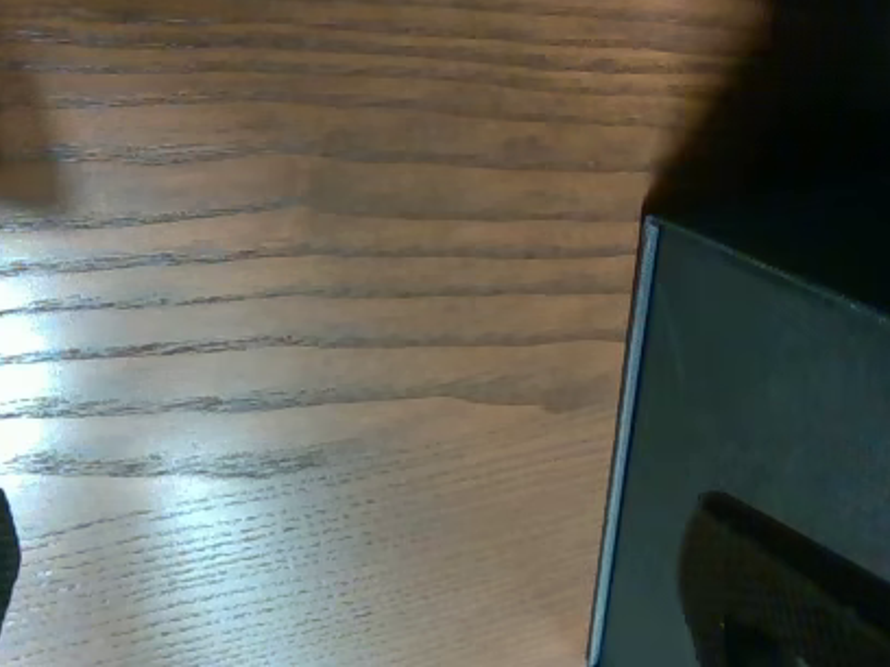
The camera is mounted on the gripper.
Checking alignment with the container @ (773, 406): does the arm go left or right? Right.
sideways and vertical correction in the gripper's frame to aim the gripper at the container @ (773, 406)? 0.097m right, 0.023m down.
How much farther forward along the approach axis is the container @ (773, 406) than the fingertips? 0.057m.
